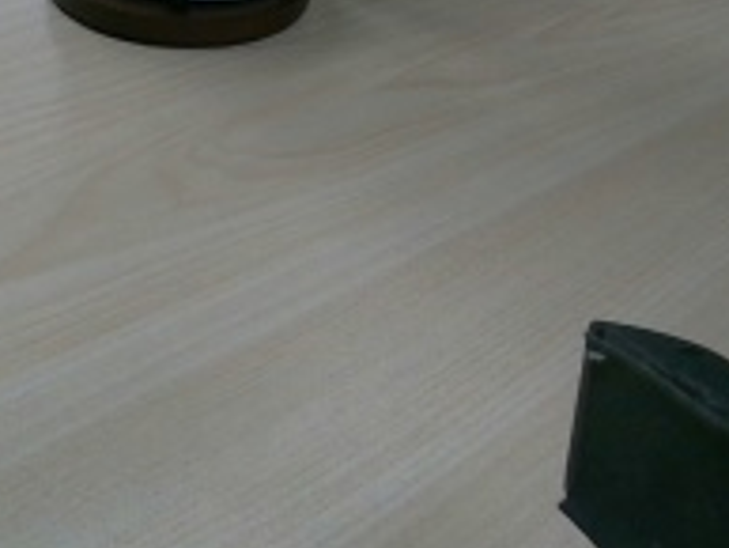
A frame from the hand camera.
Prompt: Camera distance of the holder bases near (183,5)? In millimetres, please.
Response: Approximately 280 millimeters

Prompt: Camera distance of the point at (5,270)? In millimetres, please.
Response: Approximately 194 millimeters

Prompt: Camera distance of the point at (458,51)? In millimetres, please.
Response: Approximately 326 millimeters

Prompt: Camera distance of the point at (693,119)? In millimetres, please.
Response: Approximately 318 millimeters

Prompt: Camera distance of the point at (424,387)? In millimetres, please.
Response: Approximately 197 millimeters

